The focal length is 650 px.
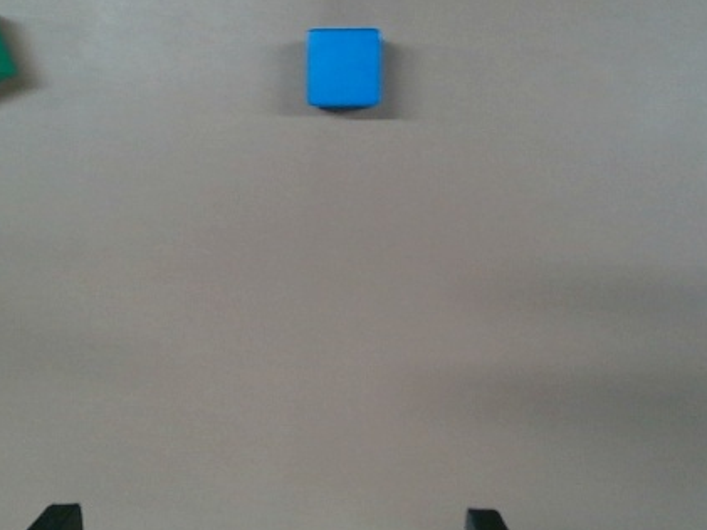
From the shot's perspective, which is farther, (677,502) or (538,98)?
(677,502)

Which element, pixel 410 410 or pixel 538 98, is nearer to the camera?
pixel 538 98

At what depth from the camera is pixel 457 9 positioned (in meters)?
0.477

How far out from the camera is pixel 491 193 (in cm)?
50.3

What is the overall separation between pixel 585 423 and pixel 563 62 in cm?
28.7

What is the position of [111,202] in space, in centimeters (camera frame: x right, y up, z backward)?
(-19.5, 5.1, -51.7)

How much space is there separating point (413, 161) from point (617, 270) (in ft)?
0.588

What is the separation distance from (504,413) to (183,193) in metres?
0.317

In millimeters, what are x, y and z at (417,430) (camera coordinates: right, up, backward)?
(54, -140, -548)

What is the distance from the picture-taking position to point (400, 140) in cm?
49.8

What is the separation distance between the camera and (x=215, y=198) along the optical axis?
1.684ft

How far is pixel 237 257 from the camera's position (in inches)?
20.57

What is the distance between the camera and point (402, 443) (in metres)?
0.551

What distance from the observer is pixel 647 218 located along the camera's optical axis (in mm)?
503

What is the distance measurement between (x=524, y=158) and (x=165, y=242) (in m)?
0.289

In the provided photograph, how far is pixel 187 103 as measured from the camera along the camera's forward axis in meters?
0.498

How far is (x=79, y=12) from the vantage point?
0.487 m

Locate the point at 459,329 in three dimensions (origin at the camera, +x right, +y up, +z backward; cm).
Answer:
(8.5, -5.3, -52.7)

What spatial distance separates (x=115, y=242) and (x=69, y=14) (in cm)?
17.7

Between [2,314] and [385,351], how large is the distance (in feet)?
1.078

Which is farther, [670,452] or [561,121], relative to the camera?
[670,452]
